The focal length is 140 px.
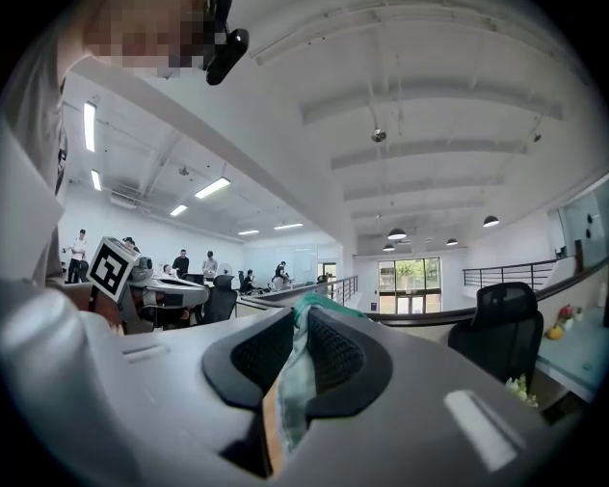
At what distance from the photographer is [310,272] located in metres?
5.671

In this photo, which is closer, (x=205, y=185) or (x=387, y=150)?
(x=387, y=150)

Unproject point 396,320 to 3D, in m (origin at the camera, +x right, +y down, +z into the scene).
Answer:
(0.454, 0.384, 0.605)

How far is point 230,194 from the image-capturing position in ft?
14.431

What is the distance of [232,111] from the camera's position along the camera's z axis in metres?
0.877

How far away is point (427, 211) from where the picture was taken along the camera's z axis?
4.386 meters

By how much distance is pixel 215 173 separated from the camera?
10.877 ft

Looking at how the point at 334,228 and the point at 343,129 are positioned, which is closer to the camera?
the point at 343,129

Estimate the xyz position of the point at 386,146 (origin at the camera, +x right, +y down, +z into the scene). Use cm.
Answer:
(176.5, -206.8, 250.6)

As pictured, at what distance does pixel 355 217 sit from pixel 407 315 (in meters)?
5.358

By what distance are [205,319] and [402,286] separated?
739.1 cm

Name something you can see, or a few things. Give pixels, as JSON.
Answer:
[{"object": "pouch fabric", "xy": [294, 383]}]

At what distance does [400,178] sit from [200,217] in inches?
288.94

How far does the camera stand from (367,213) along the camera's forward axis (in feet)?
17.636

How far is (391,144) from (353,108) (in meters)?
1.412

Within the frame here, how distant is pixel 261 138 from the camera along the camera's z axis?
4.017ft

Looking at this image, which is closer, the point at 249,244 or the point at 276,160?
the point at 276,160

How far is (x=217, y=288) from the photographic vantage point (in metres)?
1.600
